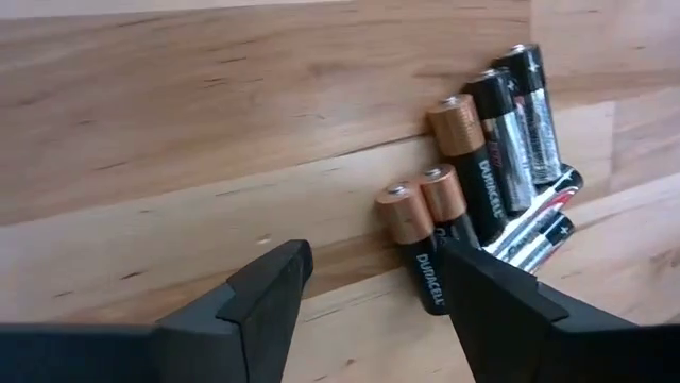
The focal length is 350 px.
viewer distance to the spot at pixel (291, 305):
0.09 metres
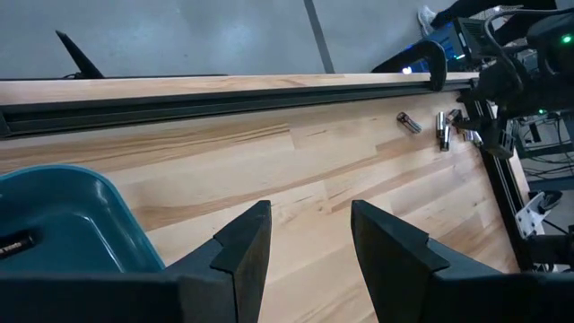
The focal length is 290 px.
viewer distance to the spot at pixel (66, 237):
0.22 metres
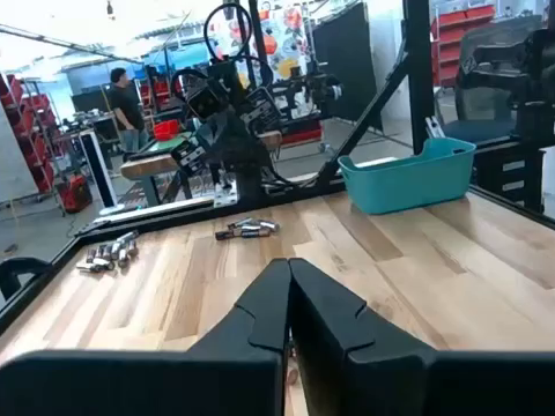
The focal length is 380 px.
viewer distance to the spot at pixel (285, 333):
0.06 metres
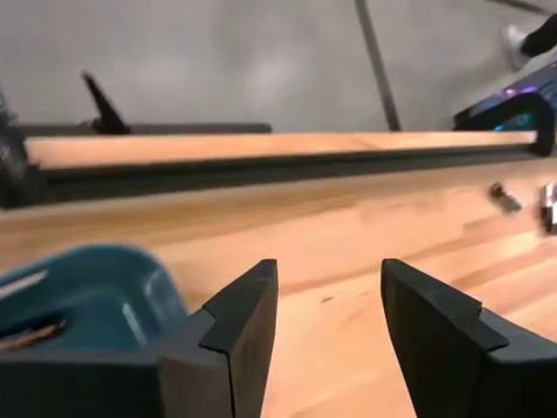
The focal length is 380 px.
viewer distance to the spot at pixel (272, 195):
0.32 metres
